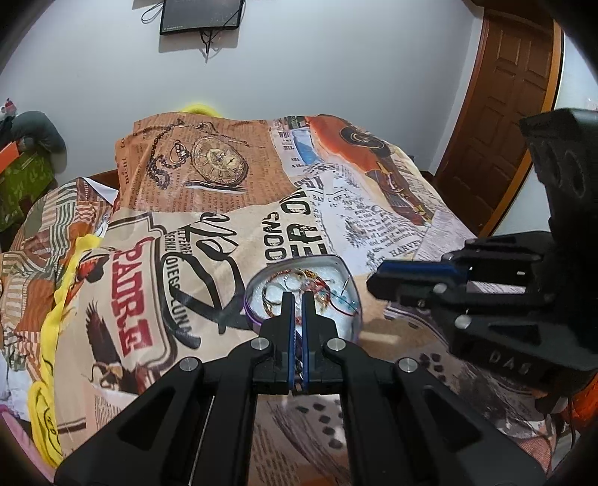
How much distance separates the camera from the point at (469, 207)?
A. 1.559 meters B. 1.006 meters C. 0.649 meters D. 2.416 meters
A
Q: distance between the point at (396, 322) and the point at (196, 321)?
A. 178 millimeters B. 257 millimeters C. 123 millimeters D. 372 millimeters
A
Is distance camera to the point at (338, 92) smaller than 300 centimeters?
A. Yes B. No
A
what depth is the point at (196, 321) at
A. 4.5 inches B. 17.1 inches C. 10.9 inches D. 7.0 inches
D
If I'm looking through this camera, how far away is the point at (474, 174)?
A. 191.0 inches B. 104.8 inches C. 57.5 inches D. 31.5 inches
C
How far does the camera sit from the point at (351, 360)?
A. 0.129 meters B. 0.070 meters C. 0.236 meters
B
